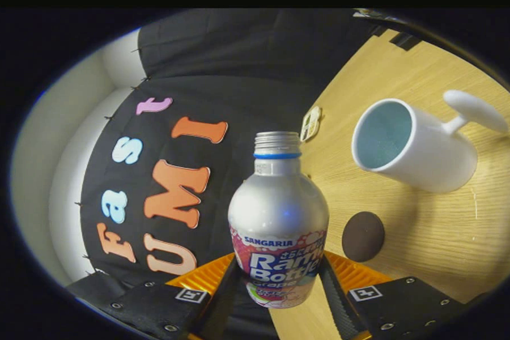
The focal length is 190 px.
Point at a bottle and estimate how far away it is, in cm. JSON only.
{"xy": [277, 208], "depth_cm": 9.1}
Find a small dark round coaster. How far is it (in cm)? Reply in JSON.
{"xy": [362, 236], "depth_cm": 18.8}
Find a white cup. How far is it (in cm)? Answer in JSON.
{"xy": [411, 147], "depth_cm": 6.4}
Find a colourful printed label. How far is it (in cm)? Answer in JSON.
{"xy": [277, 262], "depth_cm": 9.8}
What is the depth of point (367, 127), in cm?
10.4
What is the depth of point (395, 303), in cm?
5.1
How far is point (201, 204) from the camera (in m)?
0.648
